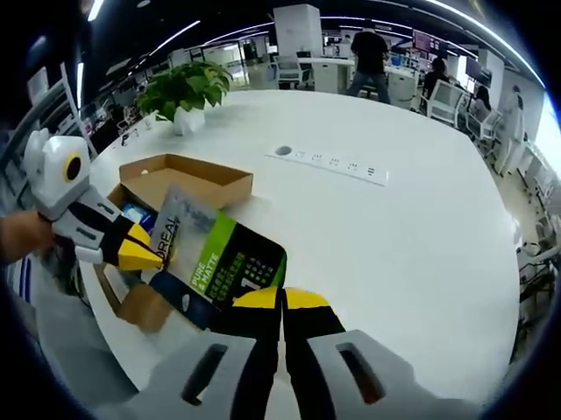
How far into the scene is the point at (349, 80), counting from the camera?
~253.9 cm

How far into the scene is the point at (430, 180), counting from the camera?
~32.1 cm

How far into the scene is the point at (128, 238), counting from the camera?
~13.4 cm

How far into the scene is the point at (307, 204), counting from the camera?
~32.0 cm

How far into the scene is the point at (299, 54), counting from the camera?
~369.3 cm

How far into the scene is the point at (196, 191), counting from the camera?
~32.4 cm

